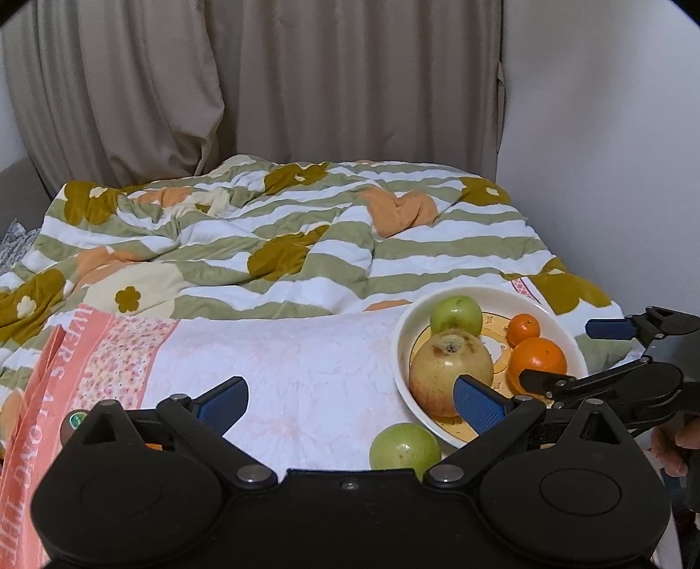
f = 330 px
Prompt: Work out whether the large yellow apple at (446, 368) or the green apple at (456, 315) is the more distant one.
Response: The green apple.

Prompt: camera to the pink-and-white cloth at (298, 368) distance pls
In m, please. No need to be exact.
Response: Depth: 0.31 m.

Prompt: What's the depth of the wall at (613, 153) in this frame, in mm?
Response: Roughly 582 mm.

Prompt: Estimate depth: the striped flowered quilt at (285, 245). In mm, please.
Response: I'd estimate 739 mm.

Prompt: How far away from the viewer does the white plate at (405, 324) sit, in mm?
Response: Its depth is about 311 mm.

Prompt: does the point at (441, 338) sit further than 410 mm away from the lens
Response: no

